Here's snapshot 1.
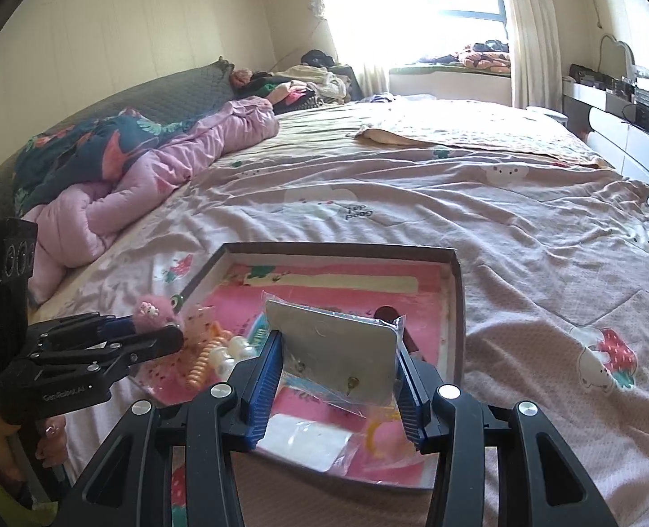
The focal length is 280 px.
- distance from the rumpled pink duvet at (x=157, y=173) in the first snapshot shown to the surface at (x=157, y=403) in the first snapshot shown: 78.5 centimeters
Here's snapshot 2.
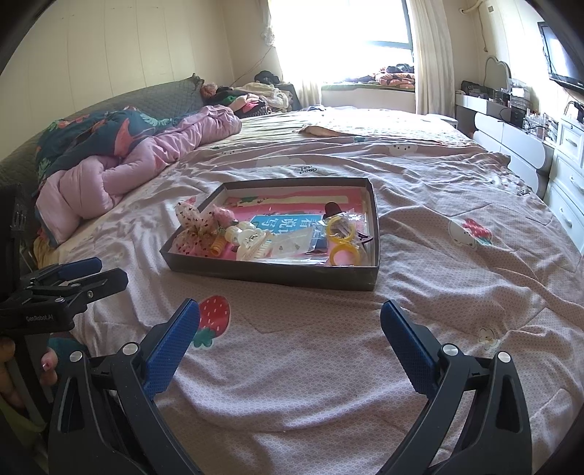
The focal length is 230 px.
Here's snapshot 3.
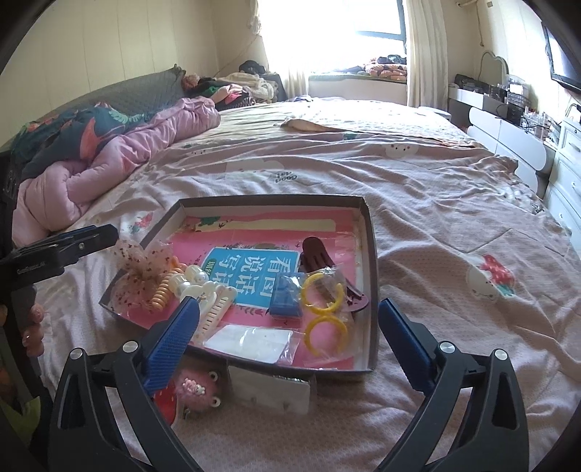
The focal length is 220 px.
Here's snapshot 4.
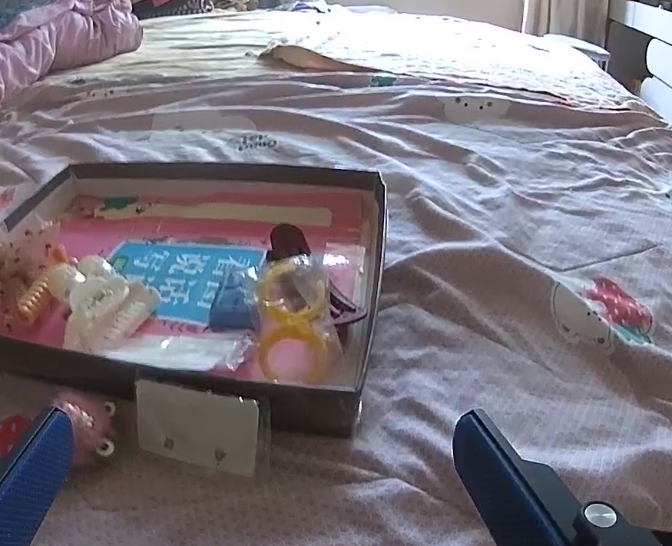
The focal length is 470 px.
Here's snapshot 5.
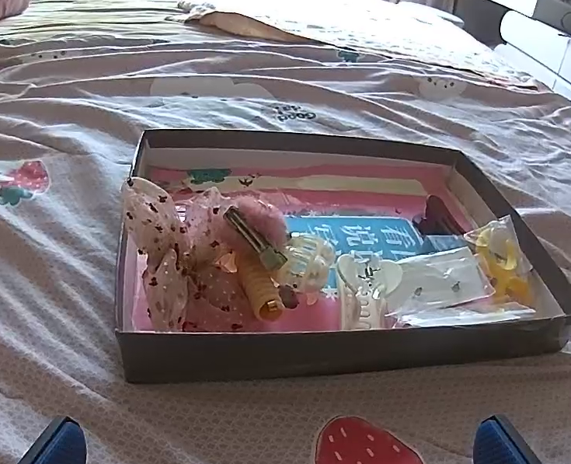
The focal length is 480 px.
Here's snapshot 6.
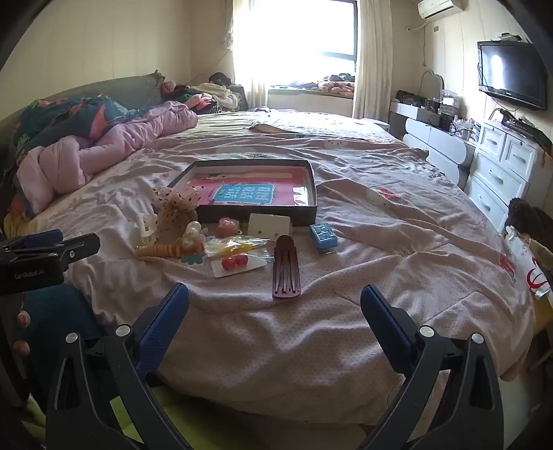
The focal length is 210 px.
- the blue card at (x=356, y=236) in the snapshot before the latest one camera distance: 36.0 centimeters
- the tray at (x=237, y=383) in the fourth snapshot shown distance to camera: 21.0 centimeters
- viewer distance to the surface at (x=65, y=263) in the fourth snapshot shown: 30.4 centimeters
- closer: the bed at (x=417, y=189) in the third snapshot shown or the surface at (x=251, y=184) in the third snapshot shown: the bed at (x=417, y=189) in the third snapshot shown
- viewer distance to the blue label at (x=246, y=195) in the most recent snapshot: 43.2 centimeters
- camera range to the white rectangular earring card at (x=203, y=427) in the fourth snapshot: 20.6 centimeters
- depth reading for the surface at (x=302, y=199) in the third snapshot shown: 31.1 centimeters
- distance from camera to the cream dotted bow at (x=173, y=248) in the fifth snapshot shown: 26.7 centimeters
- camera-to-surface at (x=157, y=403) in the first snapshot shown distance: 20.0 centimeters
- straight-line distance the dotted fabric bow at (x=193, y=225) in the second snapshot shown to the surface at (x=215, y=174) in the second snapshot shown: 31.6 centimeters
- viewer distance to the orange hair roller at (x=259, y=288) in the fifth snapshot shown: 27.0 centimeters
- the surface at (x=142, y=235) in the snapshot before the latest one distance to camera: 26.3 centimeters
